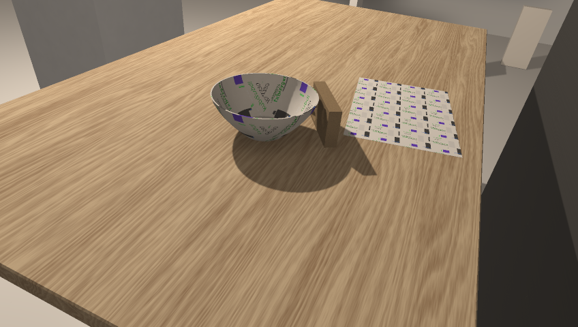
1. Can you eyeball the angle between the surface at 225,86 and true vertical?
Approx. 26°.
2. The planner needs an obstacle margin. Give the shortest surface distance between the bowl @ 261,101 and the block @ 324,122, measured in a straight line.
Approx. 7 millimeters.
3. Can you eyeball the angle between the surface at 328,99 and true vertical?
Approx. 90°.
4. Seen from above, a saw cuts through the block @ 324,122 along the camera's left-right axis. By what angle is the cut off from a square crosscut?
Approx. 12°.
